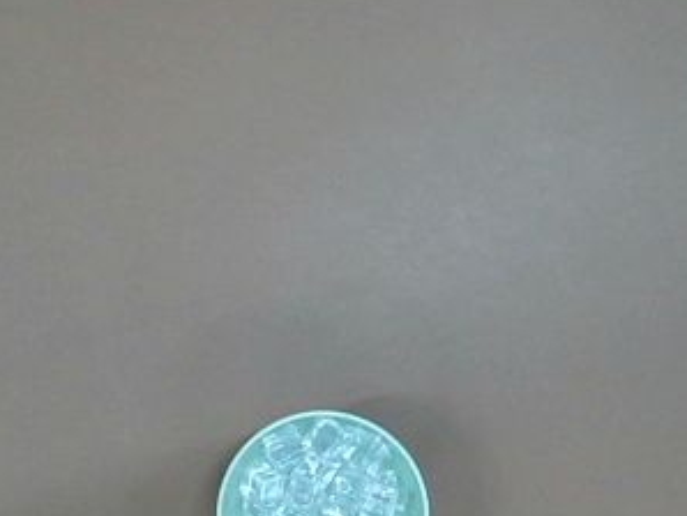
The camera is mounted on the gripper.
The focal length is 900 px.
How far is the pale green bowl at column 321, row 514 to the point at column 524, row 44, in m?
Looks like 0.343 m.
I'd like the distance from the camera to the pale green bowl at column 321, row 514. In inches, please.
That's 22.3 in.
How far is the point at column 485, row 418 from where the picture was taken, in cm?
Somewhere near 60.2 cm.
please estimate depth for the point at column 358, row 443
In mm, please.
Around 565 mm.
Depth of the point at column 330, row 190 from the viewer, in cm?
Roughly 61.5 cm.
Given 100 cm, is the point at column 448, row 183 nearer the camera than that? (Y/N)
Y
